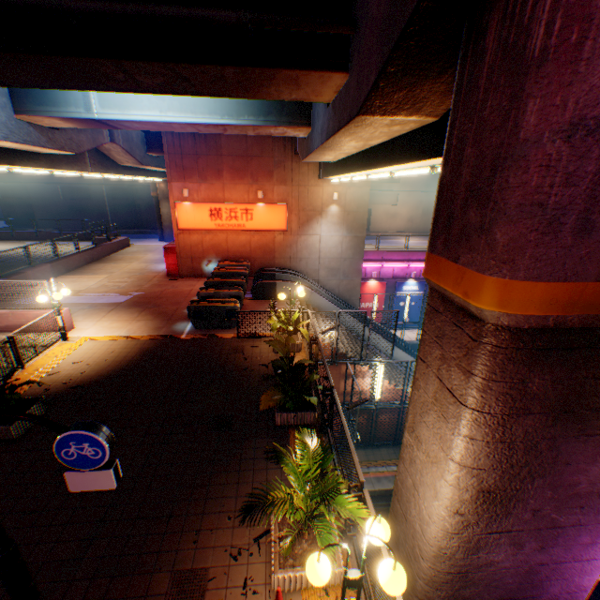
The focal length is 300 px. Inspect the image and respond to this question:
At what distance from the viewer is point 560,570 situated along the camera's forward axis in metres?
4.44

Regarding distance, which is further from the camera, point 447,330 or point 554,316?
point 447,330

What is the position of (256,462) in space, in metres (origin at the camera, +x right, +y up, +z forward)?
(-0.96, -3.57, 6.58)

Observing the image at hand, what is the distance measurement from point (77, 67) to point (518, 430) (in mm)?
8952

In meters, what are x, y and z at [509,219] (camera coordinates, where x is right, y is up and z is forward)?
(1.82, 0.69, 2.60)

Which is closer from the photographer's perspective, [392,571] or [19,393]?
[392,571]

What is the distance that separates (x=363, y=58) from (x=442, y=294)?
3.87 m

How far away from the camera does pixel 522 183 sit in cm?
248

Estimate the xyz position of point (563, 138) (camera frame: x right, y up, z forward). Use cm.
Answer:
(202, 124, 230)

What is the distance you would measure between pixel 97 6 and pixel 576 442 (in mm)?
8940

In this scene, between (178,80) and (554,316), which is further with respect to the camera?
(178,80)

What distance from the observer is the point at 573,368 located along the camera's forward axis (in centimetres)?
312

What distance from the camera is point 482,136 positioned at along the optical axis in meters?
2.84

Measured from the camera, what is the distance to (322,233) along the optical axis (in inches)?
770

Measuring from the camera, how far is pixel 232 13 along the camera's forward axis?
15.8ft

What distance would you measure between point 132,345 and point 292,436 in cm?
746

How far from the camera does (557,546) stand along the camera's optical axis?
13.8 feet

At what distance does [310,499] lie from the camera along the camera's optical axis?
15.0 ft

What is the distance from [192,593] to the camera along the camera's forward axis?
4.44m

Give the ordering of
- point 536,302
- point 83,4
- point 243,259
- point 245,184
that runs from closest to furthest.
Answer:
point 536,302
point 83,4
point 245,184
point 243,259

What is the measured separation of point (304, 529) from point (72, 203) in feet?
161

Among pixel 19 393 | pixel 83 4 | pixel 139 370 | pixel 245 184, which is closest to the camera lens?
pixel 83 4

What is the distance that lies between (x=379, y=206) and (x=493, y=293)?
1743 inches
